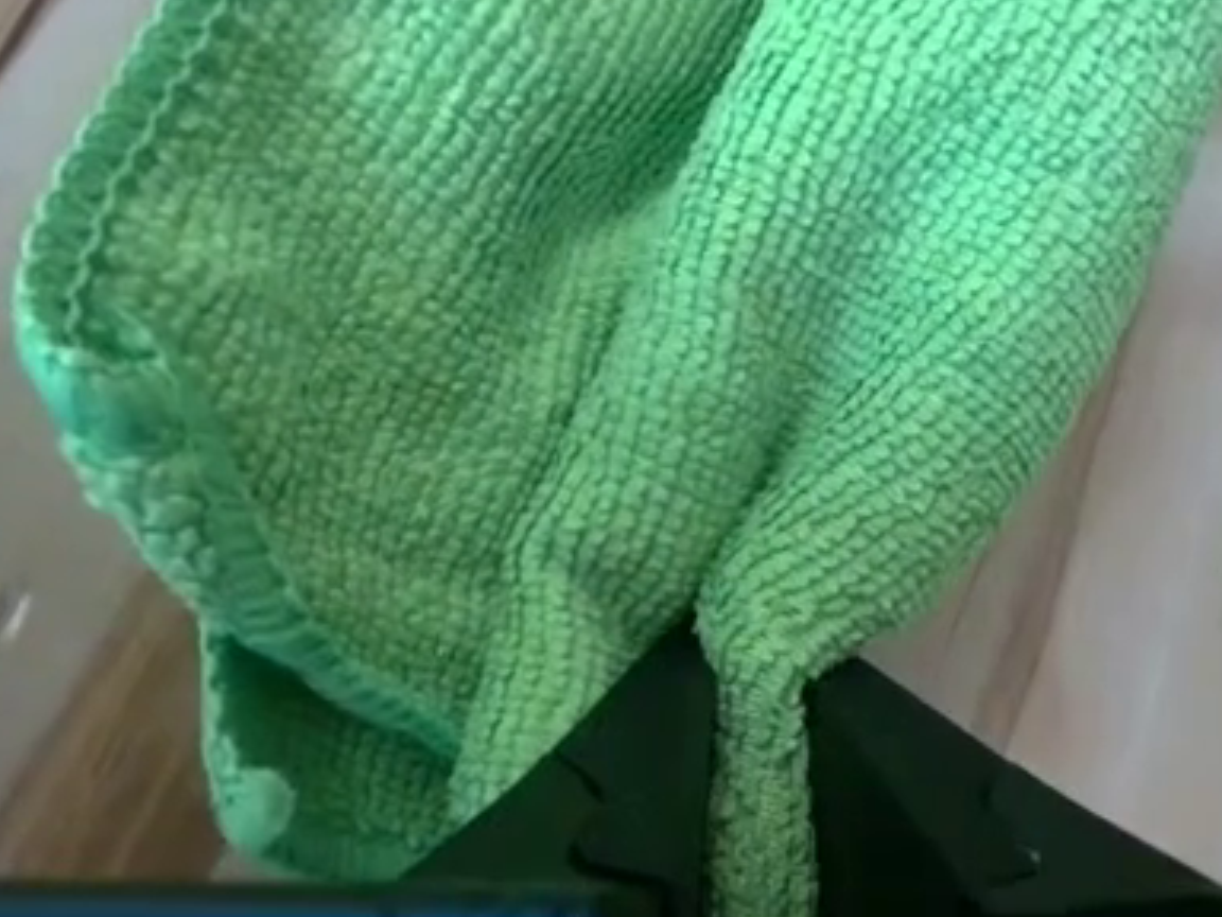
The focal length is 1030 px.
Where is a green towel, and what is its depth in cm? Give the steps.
Location: (590, 240)
Endpoints: (97, 112), (1018, 493)
Span in pixels = √((1018 − 97)² + (493 − 112)²) = 997 px
Actual span ≈ 8.0 cm
Distance from the camera = focal length × actual span ÷ span in pixels = 1030 × 8.0 ÷ 997 = 8.3 cm
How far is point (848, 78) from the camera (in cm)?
9.2
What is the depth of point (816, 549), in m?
0.091
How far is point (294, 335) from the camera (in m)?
0.077
